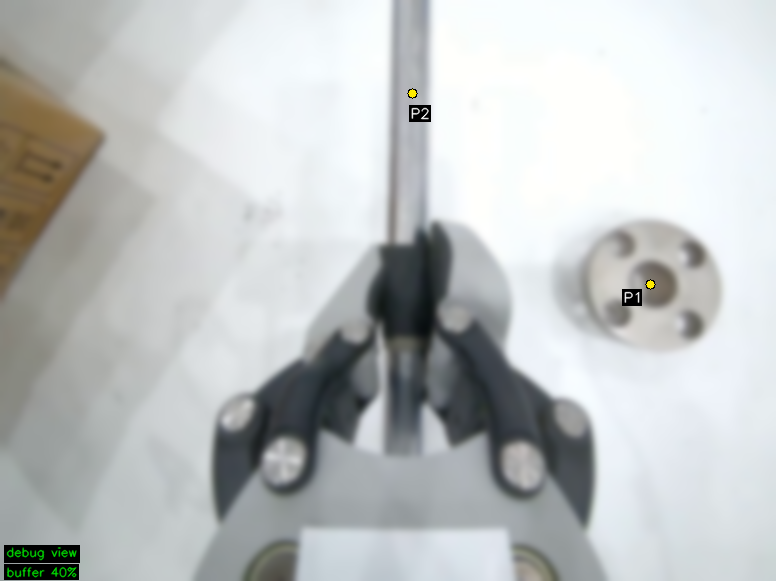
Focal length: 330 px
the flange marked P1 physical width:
61 millimeters.
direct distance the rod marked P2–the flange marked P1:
132 millimeters.
